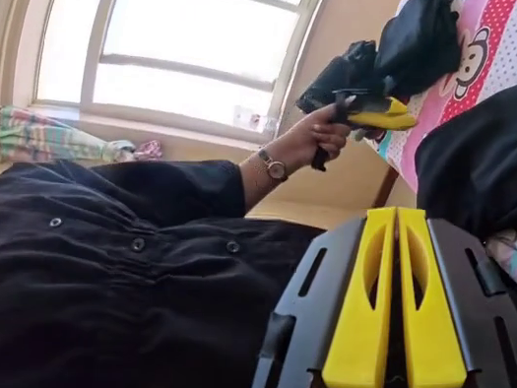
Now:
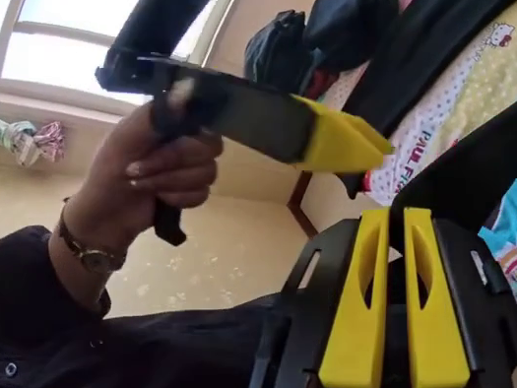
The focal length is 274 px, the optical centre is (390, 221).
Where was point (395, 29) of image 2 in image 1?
[455, 56]
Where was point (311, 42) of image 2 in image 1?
[383, 71]
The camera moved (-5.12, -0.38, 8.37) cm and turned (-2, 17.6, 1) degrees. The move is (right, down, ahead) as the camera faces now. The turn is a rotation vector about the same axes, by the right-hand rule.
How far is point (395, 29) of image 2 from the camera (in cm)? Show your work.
Match in image 1: (455, 56)
Lens distortion: too large to triangulate
Estimated depth ≈ 60.7 cm
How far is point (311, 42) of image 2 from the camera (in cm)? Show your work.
Match in image 1: (383, 71)
Lens distortion: too large to triangulate
Estimated depth ≈ 67.5 cm
